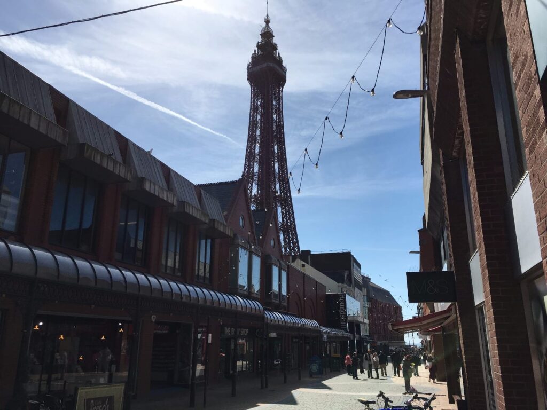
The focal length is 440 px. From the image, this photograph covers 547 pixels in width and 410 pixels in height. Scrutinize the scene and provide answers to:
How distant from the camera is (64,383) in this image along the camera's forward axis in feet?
45.5

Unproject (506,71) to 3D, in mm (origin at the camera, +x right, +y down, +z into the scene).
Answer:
(2624, -1509, 4910)

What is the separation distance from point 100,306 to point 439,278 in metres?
8.12

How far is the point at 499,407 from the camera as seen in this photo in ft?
15.6

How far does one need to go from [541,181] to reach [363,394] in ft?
55.2

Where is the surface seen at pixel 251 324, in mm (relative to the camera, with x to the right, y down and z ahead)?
(-1315, 7083, 25828)

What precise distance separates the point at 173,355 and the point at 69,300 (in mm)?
10614

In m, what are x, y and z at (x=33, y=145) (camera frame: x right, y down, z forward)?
(-6.76, -1.68, 12.25)

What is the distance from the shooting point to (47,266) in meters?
9.79

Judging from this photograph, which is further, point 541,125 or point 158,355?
point 158,355

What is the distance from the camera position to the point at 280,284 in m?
32.4

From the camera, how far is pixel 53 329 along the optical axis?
542 inches

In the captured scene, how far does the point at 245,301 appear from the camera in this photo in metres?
20.8

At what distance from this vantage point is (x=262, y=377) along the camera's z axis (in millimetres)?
20078

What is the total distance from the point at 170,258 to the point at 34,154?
8.25m

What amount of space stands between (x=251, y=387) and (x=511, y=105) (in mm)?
18986

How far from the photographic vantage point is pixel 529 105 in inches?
125

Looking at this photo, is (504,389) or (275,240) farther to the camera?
(275,240)

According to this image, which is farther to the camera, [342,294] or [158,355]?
[342,294]

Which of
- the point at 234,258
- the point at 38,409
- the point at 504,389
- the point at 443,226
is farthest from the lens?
the point at 234,258

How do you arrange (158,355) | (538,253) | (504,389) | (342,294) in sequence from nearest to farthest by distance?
(538,253) < (504,389) < (158,355) < (342,294)

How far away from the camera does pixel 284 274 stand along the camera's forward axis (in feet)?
113

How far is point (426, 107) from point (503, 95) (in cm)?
583
